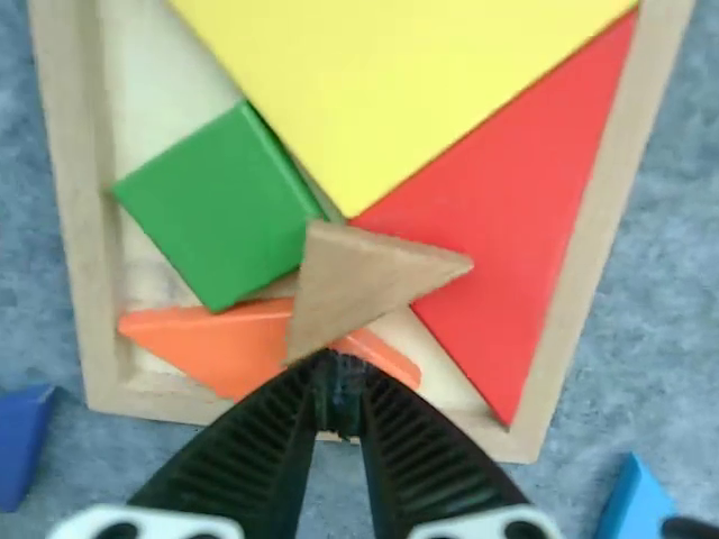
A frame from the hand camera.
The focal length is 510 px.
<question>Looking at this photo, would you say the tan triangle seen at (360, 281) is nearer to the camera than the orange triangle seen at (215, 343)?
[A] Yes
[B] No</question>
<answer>A</answer>
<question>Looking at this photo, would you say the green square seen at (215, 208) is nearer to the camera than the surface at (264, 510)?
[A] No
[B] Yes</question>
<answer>A</answer>
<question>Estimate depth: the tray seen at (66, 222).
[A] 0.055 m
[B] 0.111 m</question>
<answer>B</answer>
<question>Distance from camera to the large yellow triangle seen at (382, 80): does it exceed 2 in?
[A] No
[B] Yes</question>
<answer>B</answer>
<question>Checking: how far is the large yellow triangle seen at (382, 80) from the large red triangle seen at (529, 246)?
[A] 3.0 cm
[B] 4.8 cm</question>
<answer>B</answer>
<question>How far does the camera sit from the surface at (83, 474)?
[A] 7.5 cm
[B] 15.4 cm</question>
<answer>B</answer>
